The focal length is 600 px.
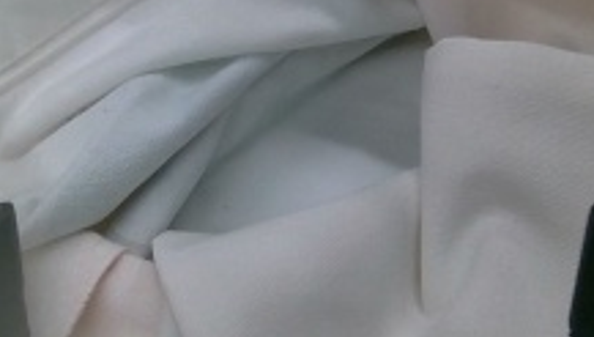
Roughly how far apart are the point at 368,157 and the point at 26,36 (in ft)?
0.472

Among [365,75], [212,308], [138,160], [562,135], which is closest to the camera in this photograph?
[212,308]

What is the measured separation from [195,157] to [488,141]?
3.60 inches

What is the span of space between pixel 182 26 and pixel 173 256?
0.286ft

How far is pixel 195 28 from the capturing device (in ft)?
0.647

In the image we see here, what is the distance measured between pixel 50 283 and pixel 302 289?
0.074 m

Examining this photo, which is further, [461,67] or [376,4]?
[376,4]

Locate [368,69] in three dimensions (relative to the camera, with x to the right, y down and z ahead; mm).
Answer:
(29, -40, 248)

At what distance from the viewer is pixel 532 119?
0.506ft

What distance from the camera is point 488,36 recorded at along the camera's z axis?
20.1 cm

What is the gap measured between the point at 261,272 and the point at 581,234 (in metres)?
0.075

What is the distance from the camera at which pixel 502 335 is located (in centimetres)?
14.3

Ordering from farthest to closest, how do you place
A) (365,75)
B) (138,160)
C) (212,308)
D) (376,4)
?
(365,75), (376,4), (138,160), (212,308)

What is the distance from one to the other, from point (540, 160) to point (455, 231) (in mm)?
27

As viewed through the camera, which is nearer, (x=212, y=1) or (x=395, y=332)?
(x=395, y=332)

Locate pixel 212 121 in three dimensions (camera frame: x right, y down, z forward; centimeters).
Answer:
(-2.9, -1.6, 20.0)

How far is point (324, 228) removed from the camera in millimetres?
153

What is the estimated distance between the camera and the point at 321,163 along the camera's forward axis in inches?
8.91

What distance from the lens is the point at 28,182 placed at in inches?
7.82

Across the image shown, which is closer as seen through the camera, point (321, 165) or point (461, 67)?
point (461, 67)

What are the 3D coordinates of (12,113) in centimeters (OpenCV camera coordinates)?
(-11.6, -2.2, 23.3)

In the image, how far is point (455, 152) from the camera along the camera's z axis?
6.41 inches

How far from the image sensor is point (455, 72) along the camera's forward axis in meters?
0.168
